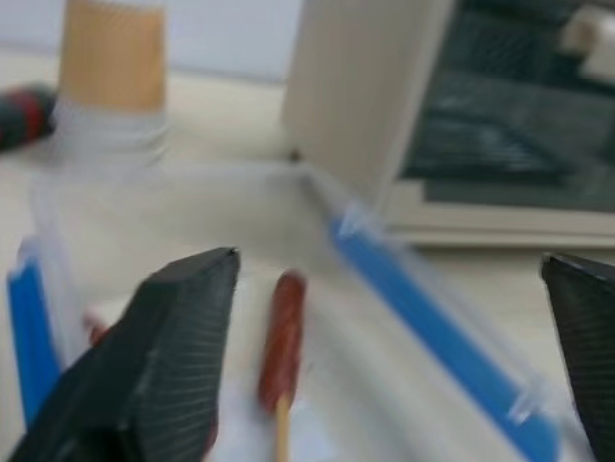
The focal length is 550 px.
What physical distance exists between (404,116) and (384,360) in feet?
0.42

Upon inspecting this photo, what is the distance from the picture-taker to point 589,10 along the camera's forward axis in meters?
0.28

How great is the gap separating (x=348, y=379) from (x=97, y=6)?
0.25 meters

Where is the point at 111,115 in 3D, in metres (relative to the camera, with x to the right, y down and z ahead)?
(-0.119, -0.070, 0.343)

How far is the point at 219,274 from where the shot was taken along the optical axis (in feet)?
0.32

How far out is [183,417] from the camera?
7.4 centimetres

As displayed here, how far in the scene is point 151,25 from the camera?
323 millimetres

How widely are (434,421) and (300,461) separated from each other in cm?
6.1

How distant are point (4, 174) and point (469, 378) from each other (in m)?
0.29

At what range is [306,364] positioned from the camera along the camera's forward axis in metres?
0.24

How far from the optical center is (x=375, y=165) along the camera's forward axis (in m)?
0.30

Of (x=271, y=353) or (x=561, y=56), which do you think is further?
(x=561, y=56)

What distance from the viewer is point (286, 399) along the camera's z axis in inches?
8.44

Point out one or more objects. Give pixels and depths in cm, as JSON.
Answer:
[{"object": "skewered sausage", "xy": [282, 338], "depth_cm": 23.6}]

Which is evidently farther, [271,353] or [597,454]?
[271,353]

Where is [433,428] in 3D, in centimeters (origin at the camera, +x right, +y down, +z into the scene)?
(5.2, 8.1, 21.9)

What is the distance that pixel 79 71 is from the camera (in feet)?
1.11
